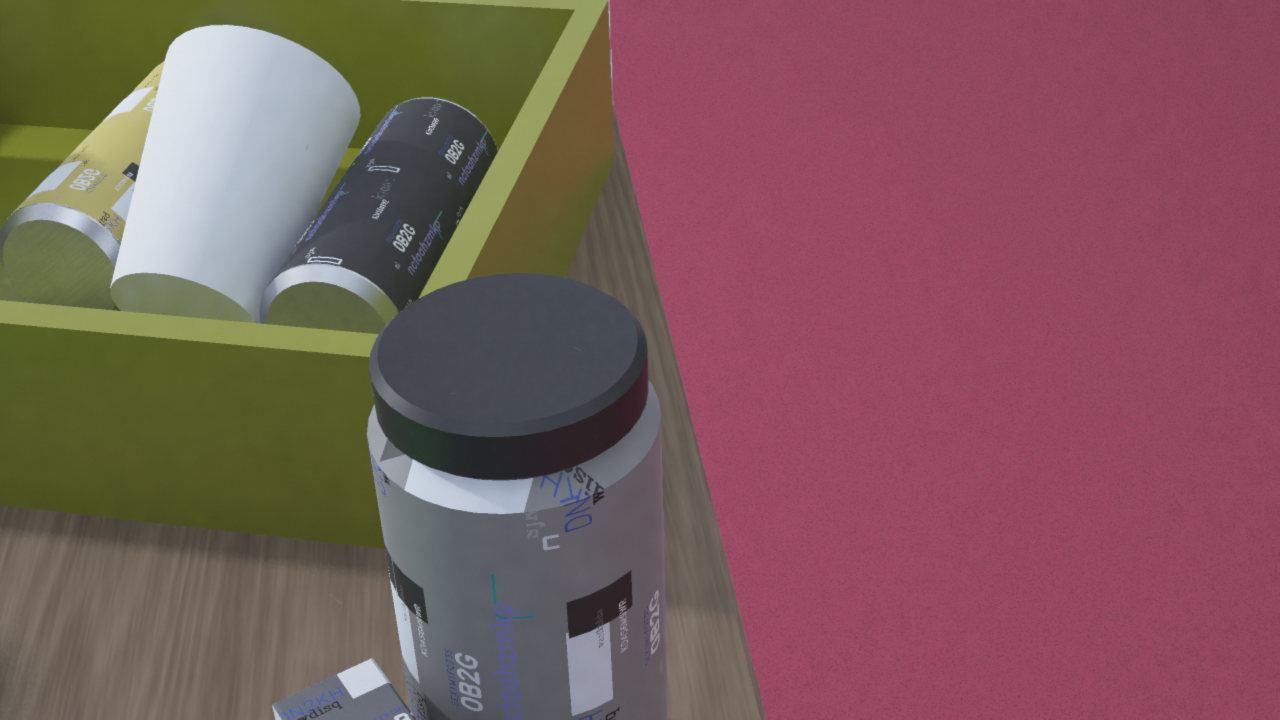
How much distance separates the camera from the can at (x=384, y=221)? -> 57 centimetres
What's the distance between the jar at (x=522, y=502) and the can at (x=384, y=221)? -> 26 centimetres
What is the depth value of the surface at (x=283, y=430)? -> 49 centimetres
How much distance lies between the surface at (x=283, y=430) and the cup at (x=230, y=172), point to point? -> 11 centimetres
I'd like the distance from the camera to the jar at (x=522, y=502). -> 33 centimetres
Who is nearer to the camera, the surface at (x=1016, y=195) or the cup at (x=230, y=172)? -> the cup at (x=230, y=172)
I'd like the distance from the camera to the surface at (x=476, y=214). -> 53 centimetres
